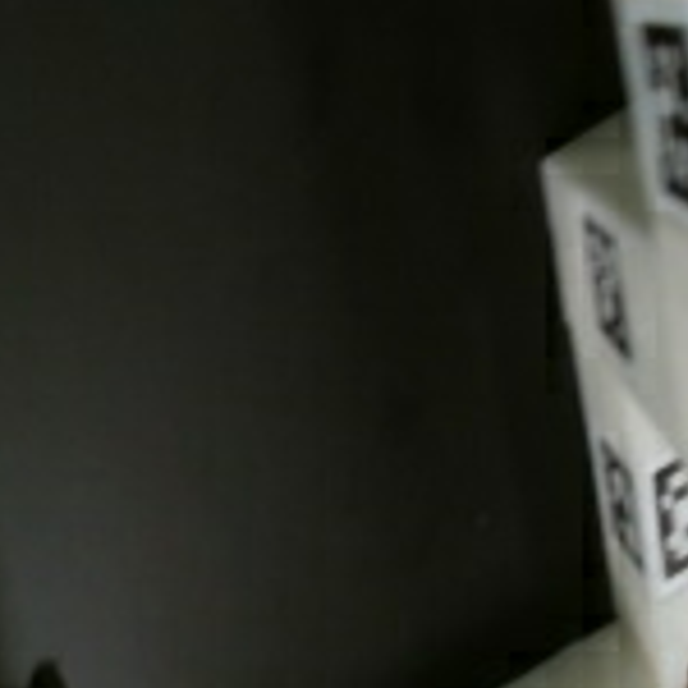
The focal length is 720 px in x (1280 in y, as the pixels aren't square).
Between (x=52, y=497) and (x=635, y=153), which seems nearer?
(x=635, y=153)

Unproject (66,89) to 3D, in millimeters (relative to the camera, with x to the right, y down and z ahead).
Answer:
(-80, -41, 209)

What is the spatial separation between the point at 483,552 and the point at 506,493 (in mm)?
14

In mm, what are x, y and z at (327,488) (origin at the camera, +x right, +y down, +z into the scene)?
(-5, 26, 234)

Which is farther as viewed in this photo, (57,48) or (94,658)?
(94,658)

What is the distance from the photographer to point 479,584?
9.53 inches

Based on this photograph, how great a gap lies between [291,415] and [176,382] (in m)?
0.036

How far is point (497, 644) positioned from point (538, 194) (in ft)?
0.283

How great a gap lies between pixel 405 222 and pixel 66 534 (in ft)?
0.397

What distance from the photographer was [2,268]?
0.216 metres

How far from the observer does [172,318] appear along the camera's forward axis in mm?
222

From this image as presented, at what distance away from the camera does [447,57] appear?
0.706ft

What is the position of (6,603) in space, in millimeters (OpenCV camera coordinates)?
(-109, 47, 232)

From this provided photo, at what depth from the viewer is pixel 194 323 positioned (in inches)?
8.76

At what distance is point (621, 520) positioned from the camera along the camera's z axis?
0.226m

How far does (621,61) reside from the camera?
0.219m

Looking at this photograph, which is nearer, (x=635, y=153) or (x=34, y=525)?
(x=635, y=153)

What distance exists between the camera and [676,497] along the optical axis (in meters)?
0.209

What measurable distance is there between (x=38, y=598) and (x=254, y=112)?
11.3 cm

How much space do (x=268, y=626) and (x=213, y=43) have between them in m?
0.107

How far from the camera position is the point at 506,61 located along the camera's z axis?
21.6 cm
